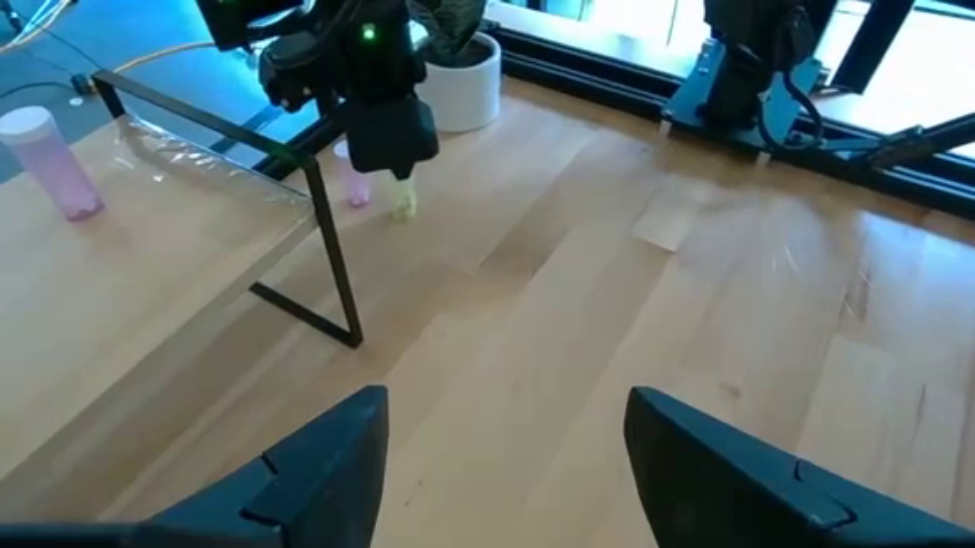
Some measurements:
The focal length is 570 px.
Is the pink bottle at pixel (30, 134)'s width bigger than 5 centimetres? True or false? false
